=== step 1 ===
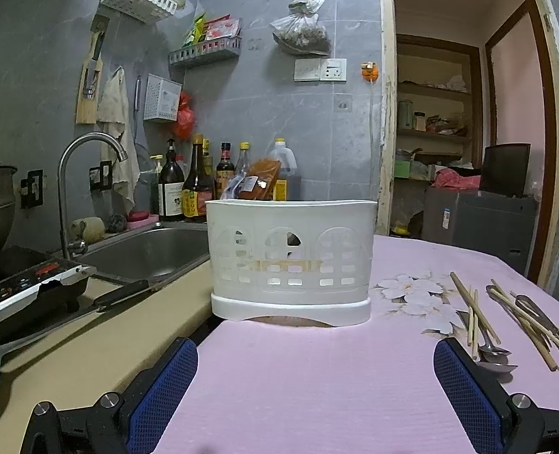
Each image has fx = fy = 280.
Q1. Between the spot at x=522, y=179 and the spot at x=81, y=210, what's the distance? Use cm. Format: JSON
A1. {"answer_cm": 175.3}

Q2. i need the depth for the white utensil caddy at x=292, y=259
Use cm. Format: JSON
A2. {"answer_cm": 27.4}

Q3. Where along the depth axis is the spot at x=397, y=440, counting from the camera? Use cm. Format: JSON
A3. {"answer_cm": 12.7}

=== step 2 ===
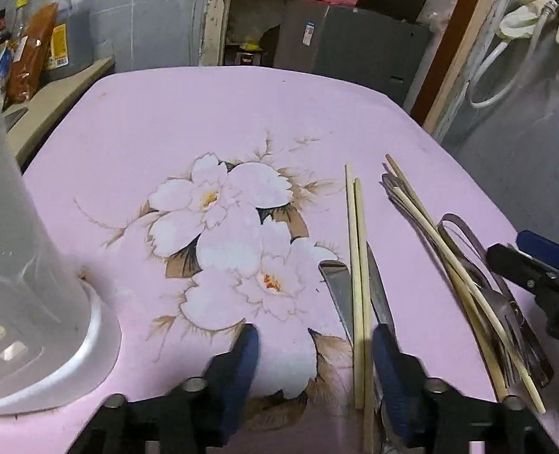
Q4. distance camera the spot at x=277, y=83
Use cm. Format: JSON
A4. {"answer_cm": 33.4}

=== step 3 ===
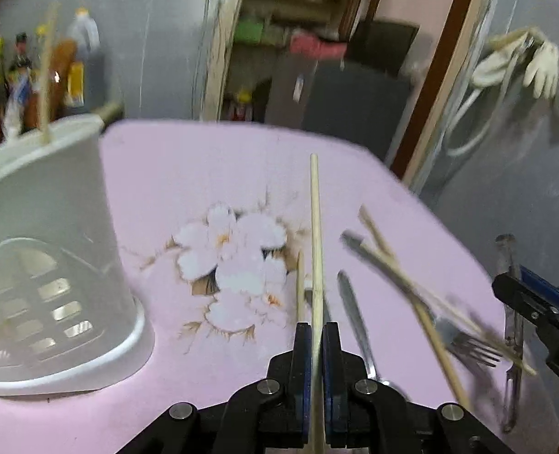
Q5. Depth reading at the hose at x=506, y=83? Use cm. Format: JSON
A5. {"answer_cm": 53.2}

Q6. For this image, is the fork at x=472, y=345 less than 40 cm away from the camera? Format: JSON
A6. {"answer": true}

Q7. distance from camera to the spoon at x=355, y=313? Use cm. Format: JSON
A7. {"answer_cm": 19.9}

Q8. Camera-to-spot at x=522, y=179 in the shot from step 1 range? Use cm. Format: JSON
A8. {"answer_cm": 97.9}

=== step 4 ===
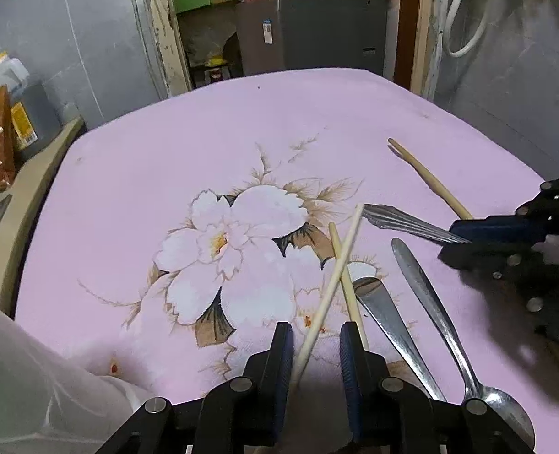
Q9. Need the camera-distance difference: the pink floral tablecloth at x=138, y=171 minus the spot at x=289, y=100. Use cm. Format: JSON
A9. {"answer_cm": -5.5}

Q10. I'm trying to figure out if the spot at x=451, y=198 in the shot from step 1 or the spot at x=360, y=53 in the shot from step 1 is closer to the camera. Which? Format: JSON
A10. {"answer": "spot at x=360, y=53 in the shot from step 1"}

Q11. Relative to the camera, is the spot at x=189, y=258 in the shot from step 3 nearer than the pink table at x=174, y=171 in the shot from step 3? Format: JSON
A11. {"answer": true}

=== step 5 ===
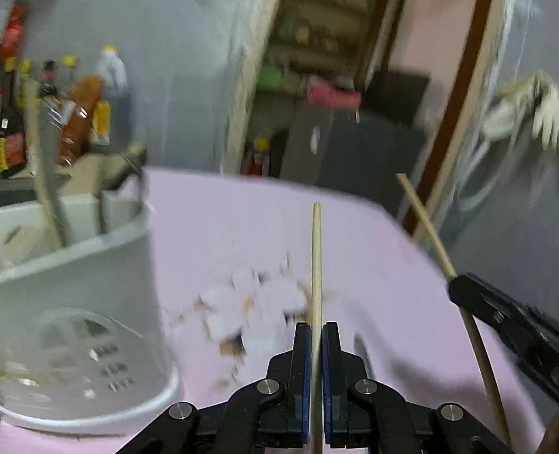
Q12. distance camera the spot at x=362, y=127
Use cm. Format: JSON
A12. {"answer_cm": 106.9}

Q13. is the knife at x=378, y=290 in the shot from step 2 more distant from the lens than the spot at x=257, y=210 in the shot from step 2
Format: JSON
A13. {"answer": false}

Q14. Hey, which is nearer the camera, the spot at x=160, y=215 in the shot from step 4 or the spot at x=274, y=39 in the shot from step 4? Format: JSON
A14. {"answer": "spot at x=160, y=215 in the shot from step 4"}

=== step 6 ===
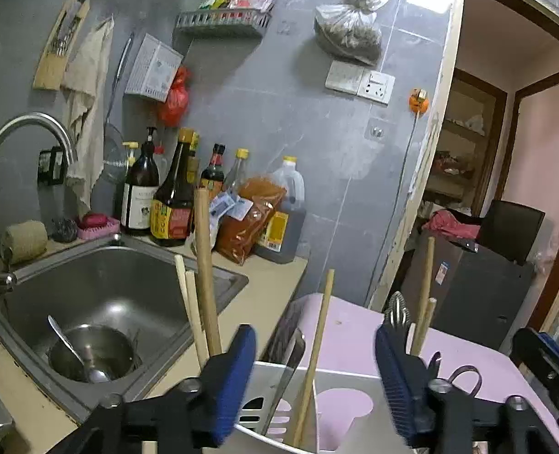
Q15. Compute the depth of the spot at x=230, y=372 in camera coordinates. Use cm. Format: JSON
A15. {"answer_cm": 8.3}

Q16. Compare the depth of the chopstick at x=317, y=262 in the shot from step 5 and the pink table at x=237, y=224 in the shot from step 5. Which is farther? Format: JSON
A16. {"answer": "pink table"}

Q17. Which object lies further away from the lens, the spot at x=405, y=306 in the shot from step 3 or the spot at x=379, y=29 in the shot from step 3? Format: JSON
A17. {"answer": "spot at x=379, y=29 in the shot from step 3"}

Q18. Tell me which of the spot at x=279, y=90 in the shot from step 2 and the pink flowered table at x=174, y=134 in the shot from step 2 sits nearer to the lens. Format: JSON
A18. {"answer": "pink flowered table at x=174, y=134 in the shot from step 2"}

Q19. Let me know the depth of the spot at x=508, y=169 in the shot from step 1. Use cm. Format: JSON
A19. {"answer_cm": 111.1}

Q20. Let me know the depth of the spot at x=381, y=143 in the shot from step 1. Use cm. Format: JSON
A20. {"answer_cm": 81.9}

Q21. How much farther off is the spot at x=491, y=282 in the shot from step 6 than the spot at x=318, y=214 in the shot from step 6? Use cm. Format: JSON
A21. {"answer_cm": 23.5}

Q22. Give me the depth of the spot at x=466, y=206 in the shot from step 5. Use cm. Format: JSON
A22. {"answer_cm": 77.2}

